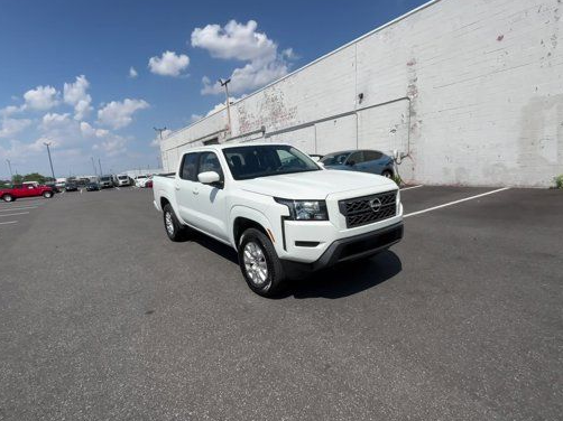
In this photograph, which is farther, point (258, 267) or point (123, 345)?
point (258, 267)

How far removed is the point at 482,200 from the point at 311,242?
25.8ft

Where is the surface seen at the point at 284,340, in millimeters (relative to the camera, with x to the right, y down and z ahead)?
(20, 1172, 2795)

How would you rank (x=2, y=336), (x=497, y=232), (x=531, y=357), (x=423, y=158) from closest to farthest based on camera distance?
1. (x=531, y=357)
2. (x=2, y=336)
3. (x=497, y=232)
4. (x=423, y=158)

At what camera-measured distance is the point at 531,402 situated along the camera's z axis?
6.70ft

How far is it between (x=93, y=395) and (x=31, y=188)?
36.0 meters

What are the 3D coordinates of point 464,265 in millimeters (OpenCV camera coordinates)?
(2448, 754, 4396)

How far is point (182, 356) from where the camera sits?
2615mm

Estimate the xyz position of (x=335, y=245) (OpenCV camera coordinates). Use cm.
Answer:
(53, 35, 318)

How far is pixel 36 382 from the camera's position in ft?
7.66

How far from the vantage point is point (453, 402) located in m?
2.06

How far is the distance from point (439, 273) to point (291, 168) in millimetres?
2401

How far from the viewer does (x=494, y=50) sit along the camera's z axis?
10.9 meters

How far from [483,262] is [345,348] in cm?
289

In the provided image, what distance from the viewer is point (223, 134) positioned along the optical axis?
3011 cm

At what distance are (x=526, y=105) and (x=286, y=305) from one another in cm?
1087

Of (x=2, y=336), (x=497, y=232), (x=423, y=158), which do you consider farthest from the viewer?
(x=423, y=158)

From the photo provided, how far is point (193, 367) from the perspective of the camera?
2464 mm

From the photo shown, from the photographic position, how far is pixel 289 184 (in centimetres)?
364

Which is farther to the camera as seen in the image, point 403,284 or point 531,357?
point 403,284

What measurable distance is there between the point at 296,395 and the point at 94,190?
141ft

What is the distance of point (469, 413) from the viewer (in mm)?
1963

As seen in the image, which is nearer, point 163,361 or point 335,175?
point 163,361
